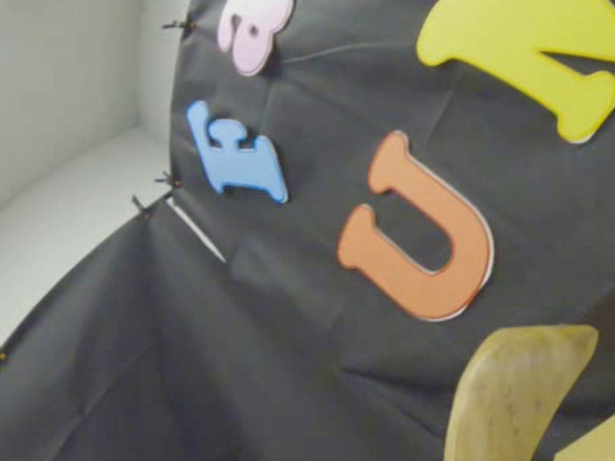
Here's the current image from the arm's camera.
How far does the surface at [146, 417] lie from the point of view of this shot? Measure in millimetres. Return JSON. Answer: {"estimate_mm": 897}
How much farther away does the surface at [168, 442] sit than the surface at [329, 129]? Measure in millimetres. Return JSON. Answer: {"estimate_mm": 147}
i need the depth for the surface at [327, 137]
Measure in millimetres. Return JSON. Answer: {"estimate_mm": 739}
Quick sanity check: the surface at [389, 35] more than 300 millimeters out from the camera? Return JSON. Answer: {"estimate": true}
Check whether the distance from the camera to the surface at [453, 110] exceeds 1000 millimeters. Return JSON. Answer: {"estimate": false}
